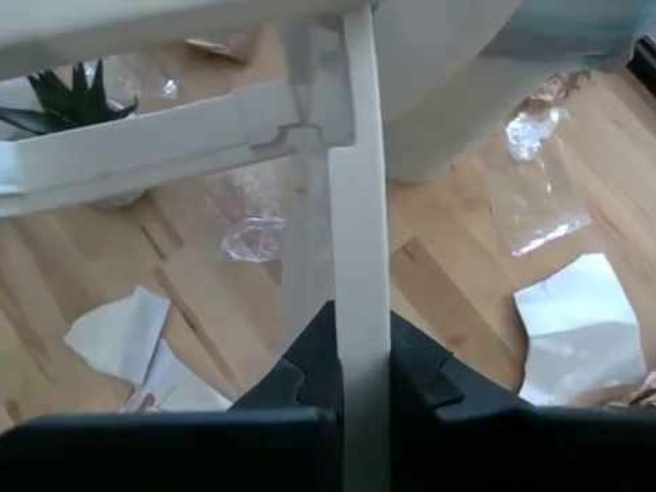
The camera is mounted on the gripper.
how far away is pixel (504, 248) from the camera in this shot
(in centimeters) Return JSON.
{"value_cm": 41.7}
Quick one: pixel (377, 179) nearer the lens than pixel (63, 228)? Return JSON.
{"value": true}
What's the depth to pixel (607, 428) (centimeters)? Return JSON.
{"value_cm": 3.5}
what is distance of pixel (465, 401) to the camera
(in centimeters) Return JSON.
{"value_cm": 6.1}
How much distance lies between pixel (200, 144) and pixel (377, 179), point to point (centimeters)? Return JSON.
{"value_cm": 15.6}
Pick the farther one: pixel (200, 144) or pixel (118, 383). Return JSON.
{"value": "pixel (118, 383)"}
